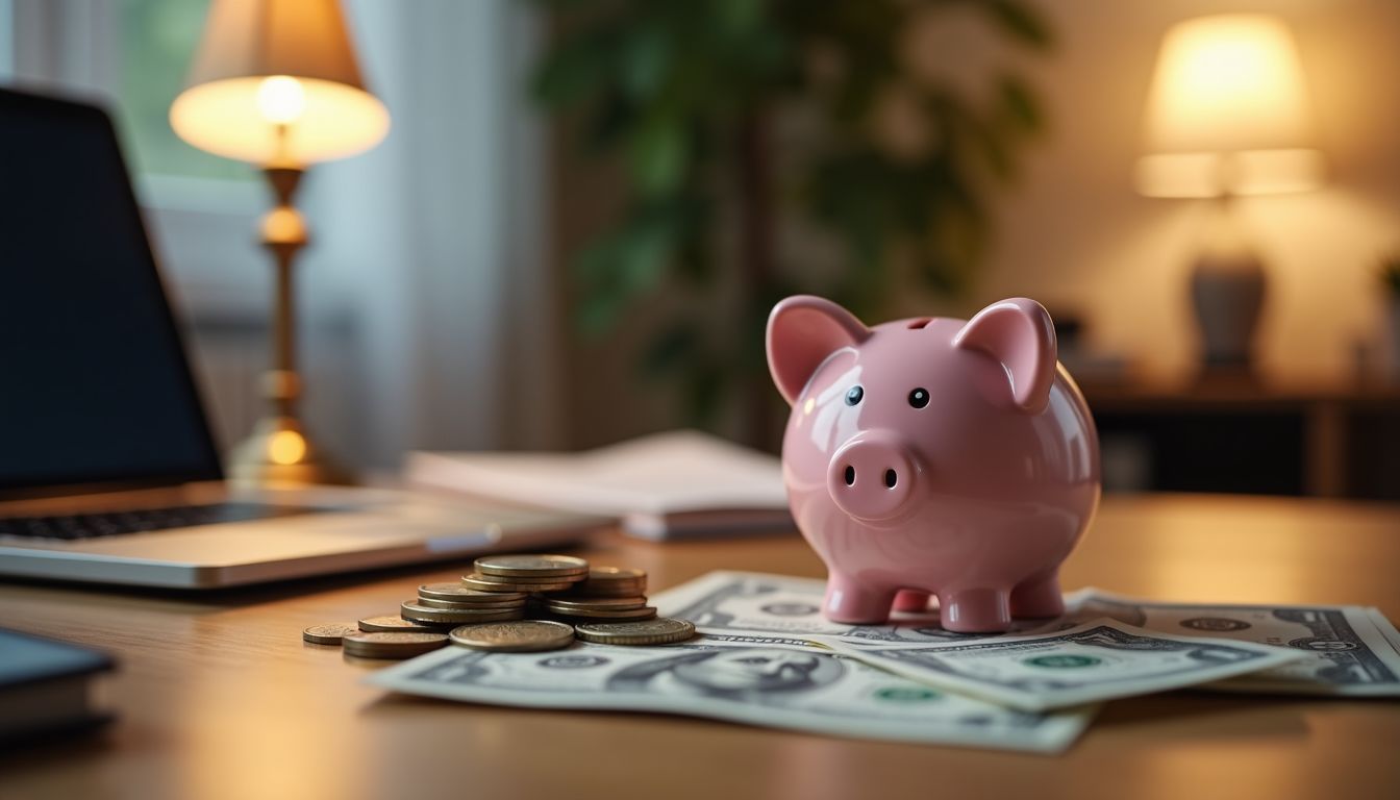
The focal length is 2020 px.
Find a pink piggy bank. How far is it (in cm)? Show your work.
Location: (935, 458)
Edges: (796, 299), (1061, 609)
Span in the image = √((1061 - 796)² + (609 - 299)²) = 408 px
Real span ≈ 9.5 cm
Depth = focal length · real span / span in the image = 2020 · 9.5 / 408 = 47.0 cm
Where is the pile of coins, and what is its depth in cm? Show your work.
Location: (514, 611)
Edges: (301, 633), (693, 625)
Span in the image = √((693 - 301)² + (633 - 625)²) = 392 px
Real span ≈ 9.0 cm
Depth = focal length · real span / span in the image = 2020 · 9.0 / 392 = 46.4 cm
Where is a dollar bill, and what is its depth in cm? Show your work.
Location: (736, 693)
Edges: (373, 675), (1083, 721)
Span in the image = √((1083 - 373)² + (721 - 675)²) = 711 px
Real span ≈ 14.4 cm
Depth = focal length · real span / span in the image = 2020 · 14.4 / 711 = 40.9 cm
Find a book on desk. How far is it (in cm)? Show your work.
Location: (627, 483)
Edges: (406, 470), (784, 495)
Span in the image = √((784 - 406)² + (495 - 470)²) = 379 px
Real span ≈ 14.8 cm
Depth = focal length · real span / span in the image = 2020 · 14.8 / 379 = 78.9 cm
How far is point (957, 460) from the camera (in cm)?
45.8
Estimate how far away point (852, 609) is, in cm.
48.2
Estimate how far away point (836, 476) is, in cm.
46.0
